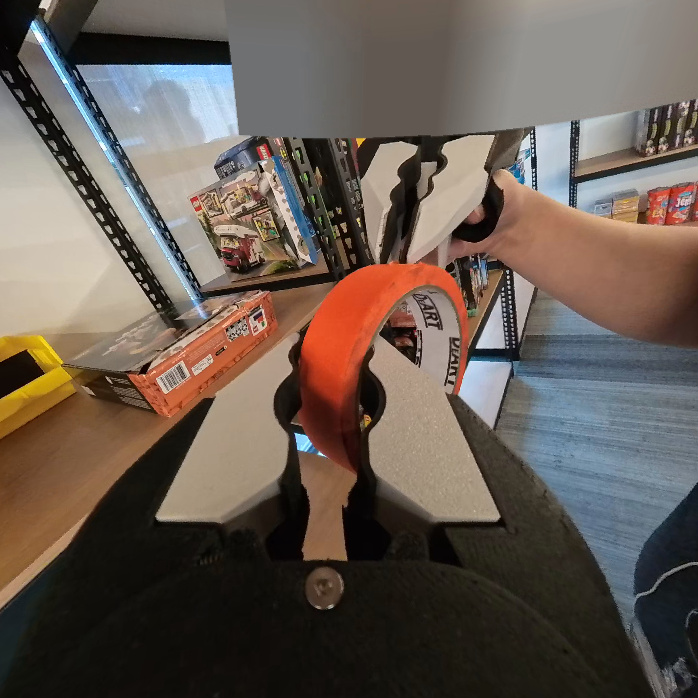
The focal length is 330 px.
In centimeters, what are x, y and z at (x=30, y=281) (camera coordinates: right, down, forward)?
(-68.4, -14.3, 66.4)

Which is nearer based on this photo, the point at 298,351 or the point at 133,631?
the point at 133,631

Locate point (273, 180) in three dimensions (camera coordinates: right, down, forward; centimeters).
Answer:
(-15.3, -33.0, 64.4)

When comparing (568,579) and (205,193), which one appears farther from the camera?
(205,193)

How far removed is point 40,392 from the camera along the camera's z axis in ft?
1.529

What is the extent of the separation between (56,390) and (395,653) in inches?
25.61

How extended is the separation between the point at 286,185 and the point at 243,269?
0.837 feet

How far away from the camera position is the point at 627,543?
1.115 metres

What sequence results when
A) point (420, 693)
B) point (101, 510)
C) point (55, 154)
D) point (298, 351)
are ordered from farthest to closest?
point (55, 154)
point (298, 351)
point (101, 510)
point (420, 693)

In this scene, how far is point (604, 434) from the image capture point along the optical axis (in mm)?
1482

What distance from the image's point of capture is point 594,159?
3.065 m

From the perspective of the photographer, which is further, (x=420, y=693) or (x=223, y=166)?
(x=223, y=166)

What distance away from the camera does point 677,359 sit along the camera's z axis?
1.720m

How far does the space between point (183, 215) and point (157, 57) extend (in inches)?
15.39

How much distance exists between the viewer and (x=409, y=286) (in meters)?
0.126

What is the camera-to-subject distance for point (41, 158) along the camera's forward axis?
2.229 ft

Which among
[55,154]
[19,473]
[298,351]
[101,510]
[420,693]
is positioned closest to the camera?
[420,693]

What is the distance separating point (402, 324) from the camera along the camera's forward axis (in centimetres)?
17.7

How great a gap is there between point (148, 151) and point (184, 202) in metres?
0.138

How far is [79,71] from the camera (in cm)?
73.7

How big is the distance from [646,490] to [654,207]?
104.61 inches

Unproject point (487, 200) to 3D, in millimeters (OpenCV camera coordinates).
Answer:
(79, -86, 197)

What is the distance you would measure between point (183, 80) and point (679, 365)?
2.376 meters
